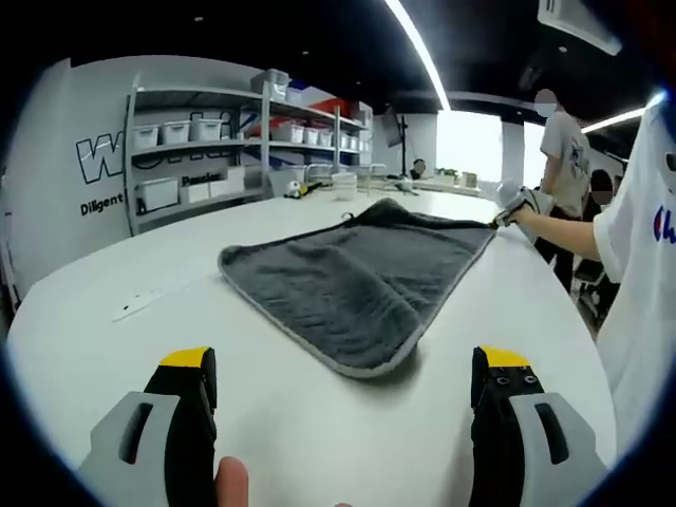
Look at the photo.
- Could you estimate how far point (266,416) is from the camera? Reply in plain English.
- Looks like 0.12 m.
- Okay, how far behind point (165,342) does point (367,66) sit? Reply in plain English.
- 2.87 m.
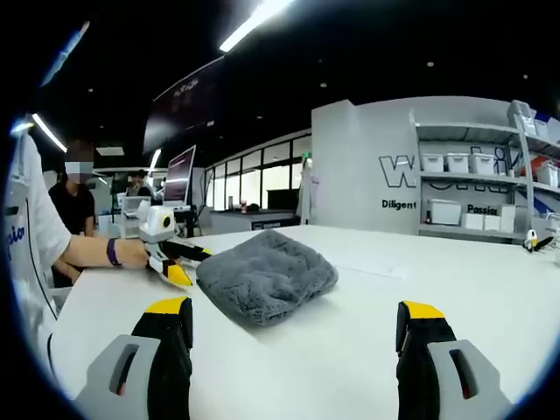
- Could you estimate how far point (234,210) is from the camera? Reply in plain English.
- Looks like 2.71 m.
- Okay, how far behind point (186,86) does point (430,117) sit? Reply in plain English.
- 1.19 m.
